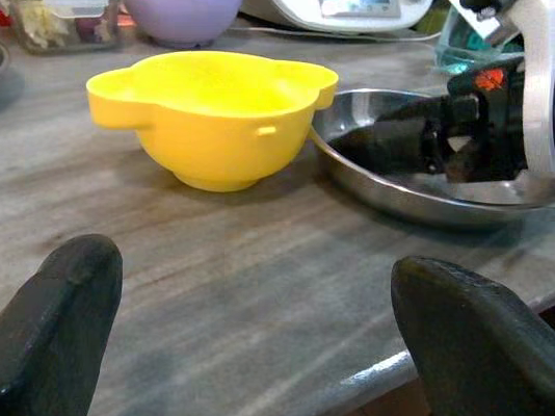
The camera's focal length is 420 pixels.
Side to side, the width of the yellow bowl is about 4.5 in.
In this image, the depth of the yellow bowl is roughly 7.6 in.
